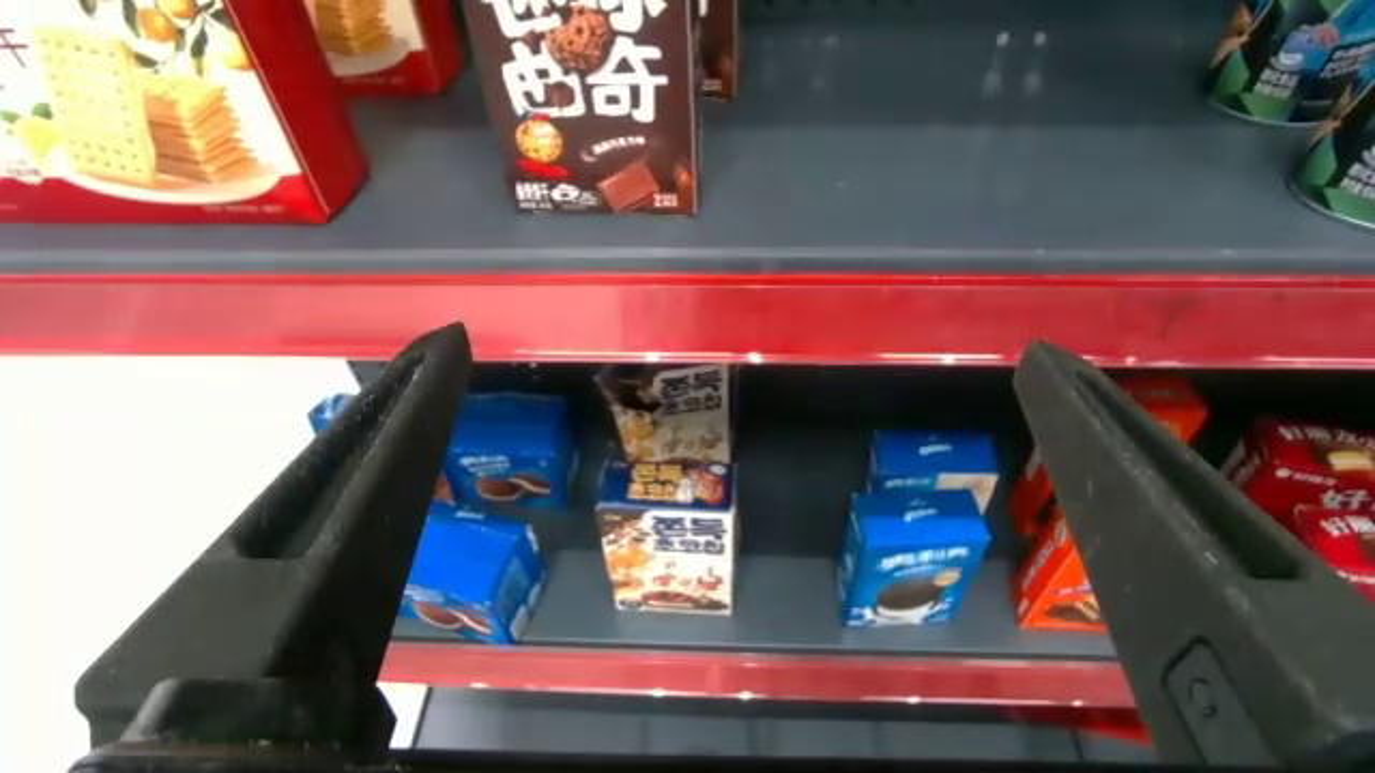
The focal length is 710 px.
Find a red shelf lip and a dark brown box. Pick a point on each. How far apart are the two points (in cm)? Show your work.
Red shelf lip: at (1148, 321), depth: about 31.4 cm
Dark brown box: at (585, 61), depth: about 28.5 cm
Difference in the image plane: about 26.8 cm
Depth difference = 31.4 - 28.5 = 2.9 cm
Straight-line distance = sqrt(difference in the image plane^2 + depth difference^2) = sqrt(26.8^2 + 2.9^2) = 27.0 cm
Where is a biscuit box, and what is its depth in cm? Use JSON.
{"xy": [175, 117], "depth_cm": 30.3}
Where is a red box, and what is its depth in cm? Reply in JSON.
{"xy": [1300, 462], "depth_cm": 54.6}
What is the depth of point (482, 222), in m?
0.340
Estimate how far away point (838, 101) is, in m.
0.421
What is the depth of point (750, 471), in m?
0.766
